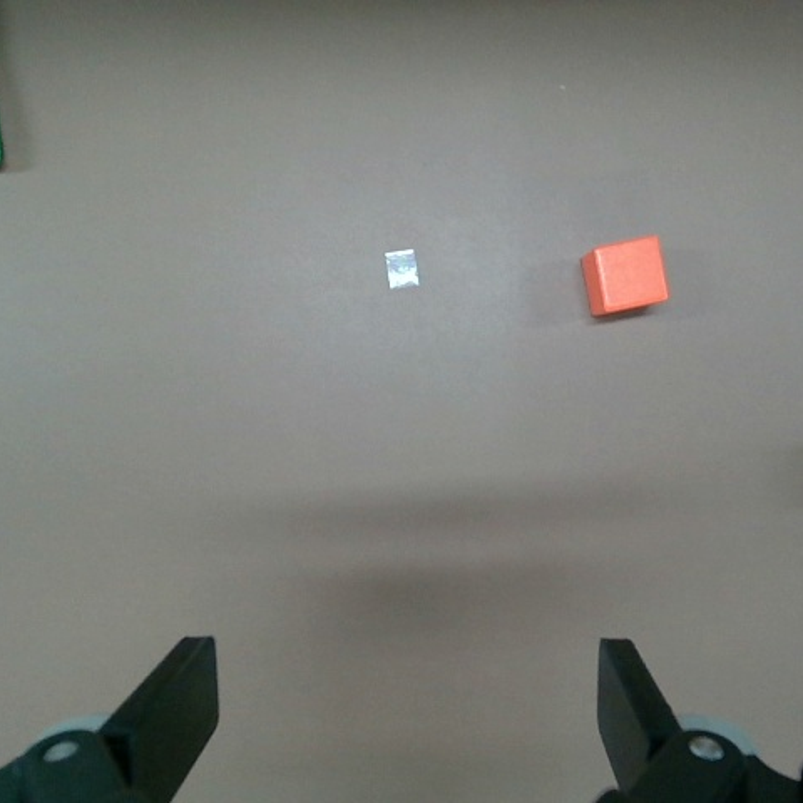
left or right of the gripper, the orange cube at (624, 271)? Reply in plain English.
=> Right.
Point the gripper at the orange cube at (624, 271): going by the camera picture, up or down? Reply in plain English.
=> Move up in the image.
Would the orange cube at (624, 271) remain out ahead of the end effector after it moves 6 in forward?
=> Yes
